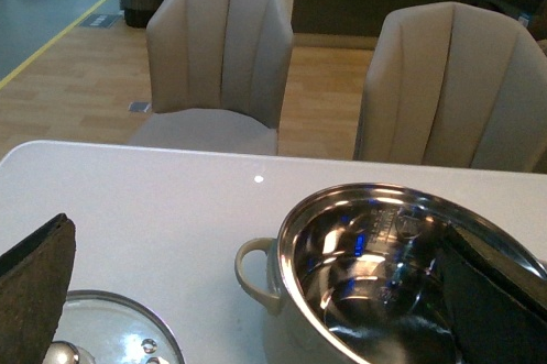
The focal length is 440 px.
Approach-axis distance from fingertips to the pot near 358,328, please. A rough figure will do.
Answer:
approx. 21 centimeters
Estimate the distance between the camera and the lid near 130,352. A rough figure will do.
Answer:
approx. 45 centimeters
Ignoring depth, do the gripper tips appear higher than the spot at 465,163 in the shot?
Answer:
no
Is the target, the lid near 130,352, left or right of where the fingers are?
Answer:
left
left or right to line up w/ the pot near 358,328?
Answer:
right
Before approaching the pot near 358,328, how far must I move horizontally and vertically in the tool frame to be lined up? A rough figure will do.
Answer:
right 14 centimeters / down 31 centimeters
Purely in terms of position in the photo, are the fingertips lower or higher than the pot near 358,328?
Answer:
higher
